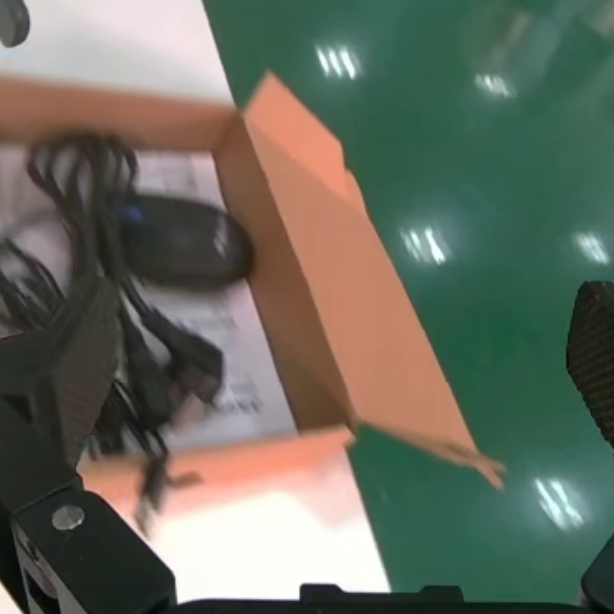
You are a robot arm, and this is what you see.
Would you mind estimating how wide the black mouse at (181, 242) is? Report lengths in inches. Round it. 3in or so.
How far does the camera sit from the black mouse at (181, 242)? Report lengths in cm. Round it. About 42cm from the camera.
